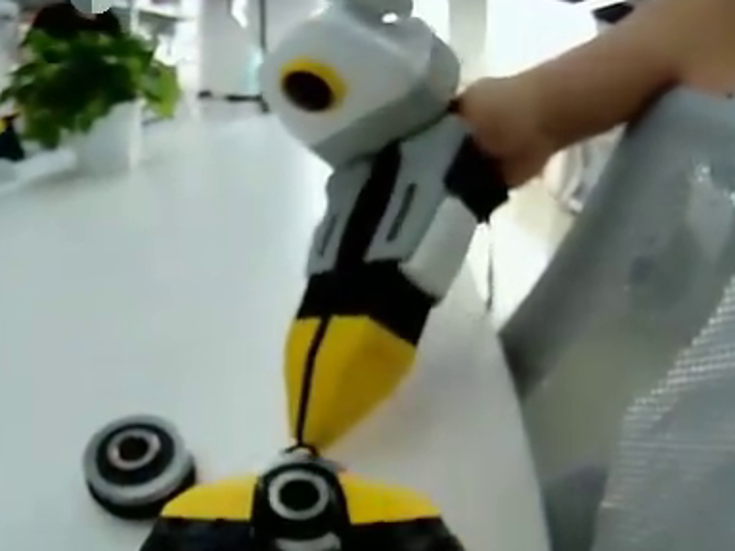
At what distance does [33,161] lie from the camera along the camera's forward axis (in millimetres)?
865

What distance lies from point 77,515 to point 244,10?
7.202ft

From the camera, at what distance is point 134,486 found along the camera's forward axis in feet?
0.349

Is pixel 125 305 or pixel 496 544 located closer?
pixel 496 544

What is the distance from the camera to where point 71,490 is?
112mm

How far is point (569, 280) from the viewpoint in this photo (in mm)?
227

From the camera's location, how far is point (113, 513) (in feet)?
0.349

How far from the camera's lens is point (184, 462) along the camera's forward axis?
122 mm

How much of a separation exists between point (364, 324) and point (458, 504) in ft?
0.269

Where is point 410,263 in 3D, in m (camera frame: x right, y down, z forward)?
(0.014, -0.004, 0.135)

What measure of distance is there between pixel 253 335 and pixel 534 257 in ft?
7.609

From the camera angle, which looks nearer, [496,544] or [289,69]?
[496,544]

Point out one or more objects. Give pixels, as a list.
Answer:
- grey mesh chair (699, 393)

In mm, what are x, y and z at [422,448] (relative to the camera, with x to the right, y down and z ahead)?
(26, 73, 163)

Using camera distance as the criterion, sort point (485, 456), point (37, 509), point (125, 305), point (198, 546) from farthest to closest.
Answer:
1. point (125, 305)
2. point (485, 456)
3. point (37, 509)
4. point (198, 546)

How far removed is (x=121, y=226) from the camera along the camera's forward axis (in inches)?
14.79

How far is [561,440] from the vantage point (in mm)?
188

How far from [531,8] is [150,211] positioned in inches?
211.61
